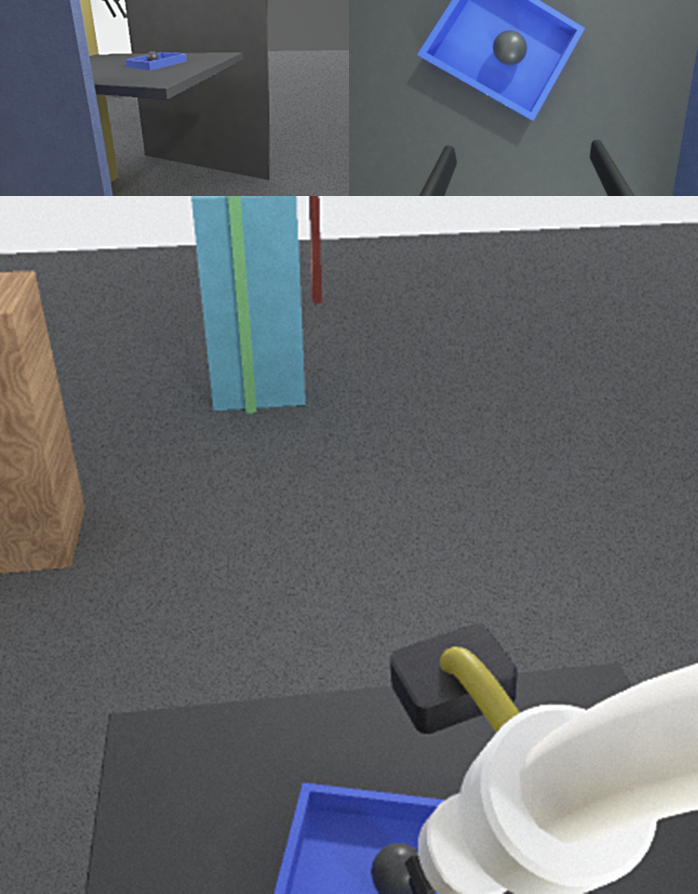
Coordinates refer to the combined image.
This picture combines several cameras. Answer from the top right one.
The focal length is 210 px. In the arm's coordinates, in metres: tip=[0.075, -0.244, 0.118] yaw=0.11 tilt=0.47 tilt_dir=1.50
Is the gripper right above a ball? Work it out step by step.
Ball: at (510, 47)
Spot straight below the gripper: (510, 126)
Offset right in the image ≈ 0.000 m
Offset up in the image ≈ 0.095 m
Image right, in the arm's axes = (cos(yaw), sin(yaw)) = (cos(0.11), sin(0.11)) = (0.994, 0.110)
Image up, in the arm's axes = (-sin(yaw), cos(yaw)) = (-0.110, 0.994)
Move = offset right × image right + offset up × image up = 0.000 × (0.994, 0.110) + 0.095 × (-0.110, 0.994) = (-0.010, 0.094) m
Goal = tip + move = (0.075, -0.244) + (-0.010, 0.094) = (0.065, -0.150) m
Length of the move = √((-0.010)² + 0.094²) = 0.095 m
Lined up (within 0.02 m)? 0.095 ≥ 0.02, so no
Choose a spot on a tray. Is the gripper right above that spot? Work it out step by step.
Tray: at (477, 60)
Spot straight below the gripper: (510, 126)
Offset right in the image ≈ -0.041 m
Offset up in the image ≈ 0.089 m
Image right, in the arm's axes = (cos(yaw), sin(yaw)) = (cos(0.11), sin(0.11)) = (0.994, 0.110)
Image up, in the arm's axes = (-sin(yaw), cos(yaw)) = (-0.110, 0.994)
Move = offset right × image right + offset up × image up = -0.041 × (0.994, 0.110) + 0.089 × (-0.110, 0.994) = (-0.051, 0.084) m
Goal = tip + move = (0.075, -0.244) + (-0.051, 0.084) = (0.024, -0.160) m
Length of the move = √((-0.051)² + 0.084²) = 0.098 m
Lined up (within 0.02 m)? 0.098 ≥ 0.02, so no
